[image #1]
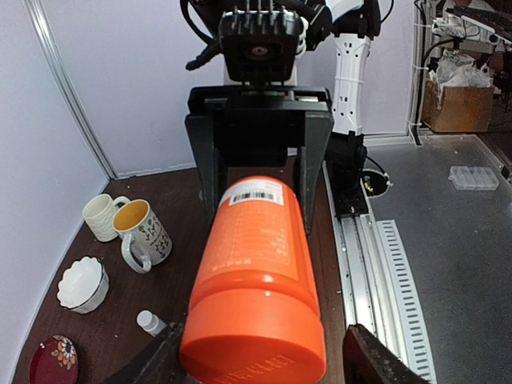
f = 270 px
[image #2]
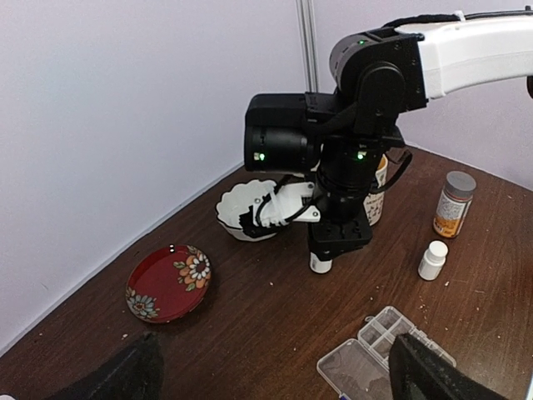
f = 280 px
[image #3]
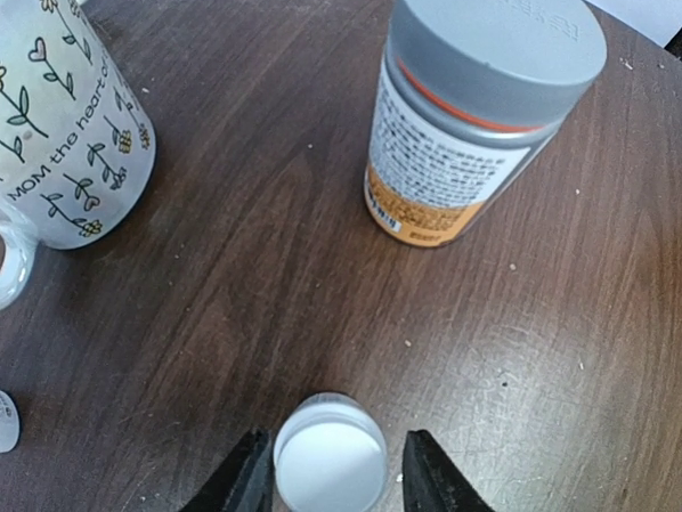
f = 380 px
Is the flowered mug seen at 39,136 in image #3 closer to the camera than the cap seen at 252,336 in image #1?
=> No.
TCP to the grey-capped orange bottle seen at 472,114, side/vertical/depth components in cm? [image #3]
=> 2.8 cm right, then 8.2 cm up, then 1.8 cm forward.
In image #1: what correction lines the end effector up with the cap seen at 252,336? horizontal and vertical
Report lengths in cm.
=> 0.4 cm left, then 2.4 cm up.
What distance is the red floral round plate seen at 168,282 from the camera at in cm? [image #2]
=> 43.6 cm.
